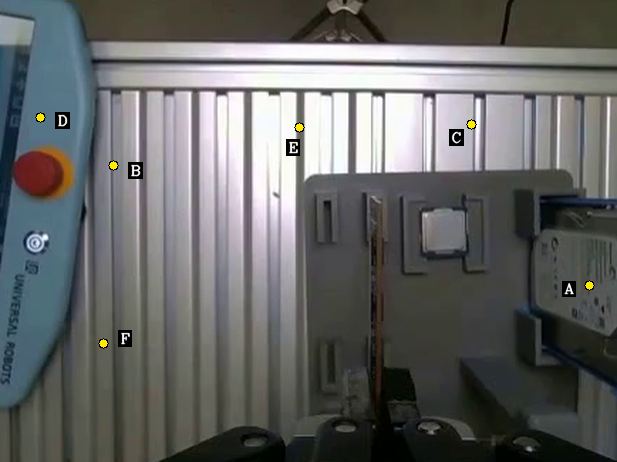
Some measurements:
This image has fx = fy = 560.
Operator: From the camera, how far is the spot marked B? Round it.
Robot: 17 in
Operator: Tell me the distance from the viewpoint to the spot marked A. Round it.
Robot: 13 in
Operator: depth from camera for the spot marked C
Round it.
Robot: 17 in
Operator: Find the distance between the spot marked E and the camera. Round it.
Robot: 17 in
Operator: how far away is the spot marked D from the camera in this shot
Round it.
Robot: 15 in
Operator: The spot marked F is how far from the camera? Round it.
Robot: 17 in
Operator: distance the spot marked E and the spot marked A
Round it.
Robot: 9 in
